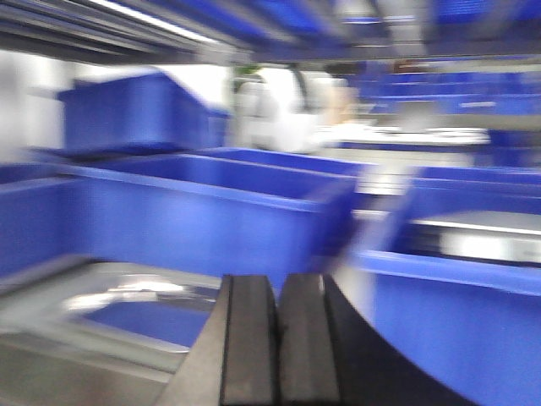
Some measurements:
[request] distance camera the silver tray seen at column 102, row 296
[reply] 68.0 centimeters
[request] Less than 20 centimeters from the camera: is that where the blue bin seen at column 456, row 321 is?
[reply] No
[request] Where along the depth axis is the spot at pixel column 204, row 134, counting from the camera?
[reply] 126.0 centimeters
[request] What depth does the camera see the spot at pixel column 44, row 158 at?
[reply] 109.8 centimeters
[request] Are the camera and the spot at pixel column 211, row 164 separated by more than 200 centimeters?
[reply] No
